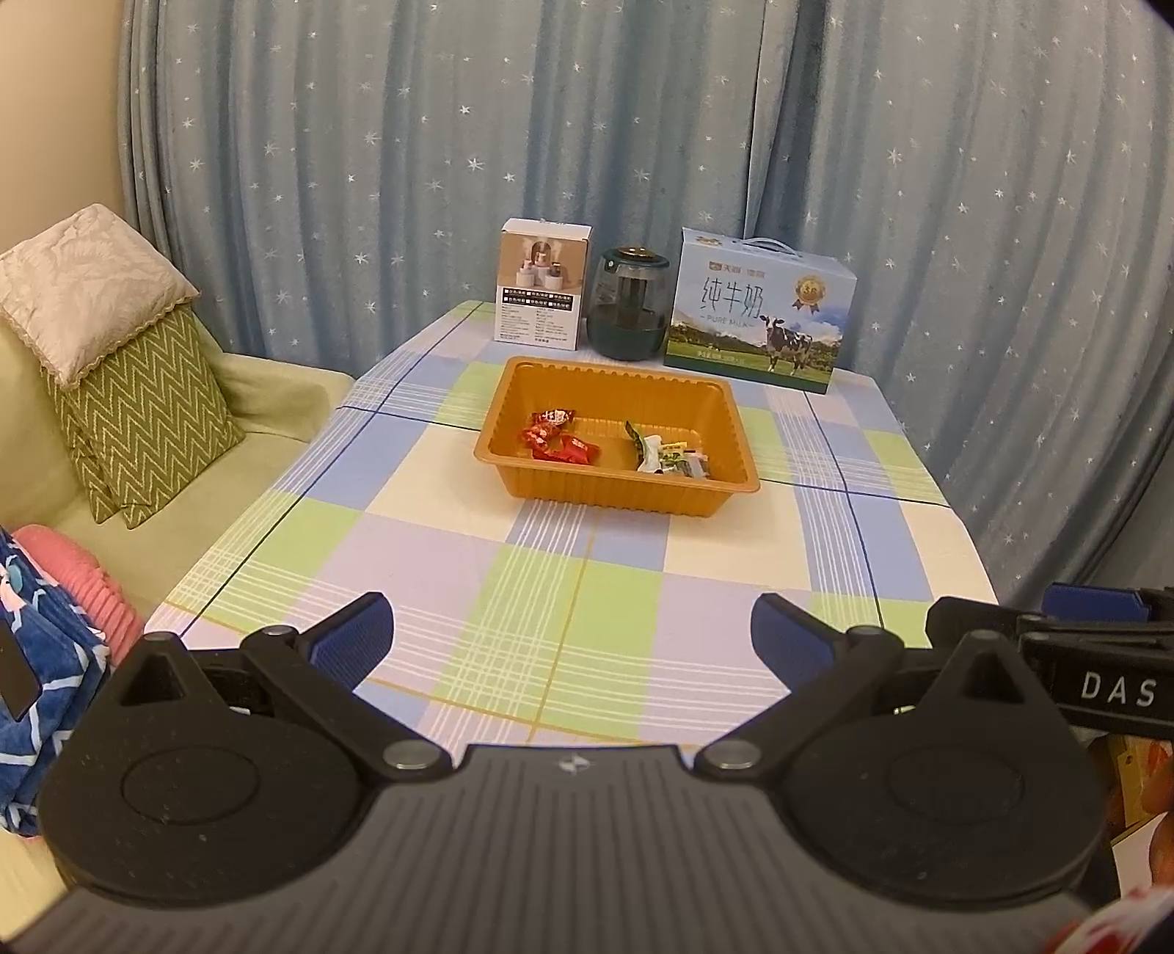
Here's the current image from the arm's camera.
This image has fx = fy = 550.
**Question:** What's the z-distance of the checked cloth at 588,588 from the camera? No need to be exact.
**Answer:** 47 centimetres

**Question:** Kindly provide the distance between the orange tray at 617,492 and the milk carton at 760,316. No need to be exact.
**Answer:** 43 centimetres

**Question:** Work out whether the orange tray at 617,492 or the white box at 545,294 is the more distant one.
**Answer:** the white box

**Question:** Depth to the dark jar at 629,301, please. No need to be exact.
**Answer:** 81 centimetres

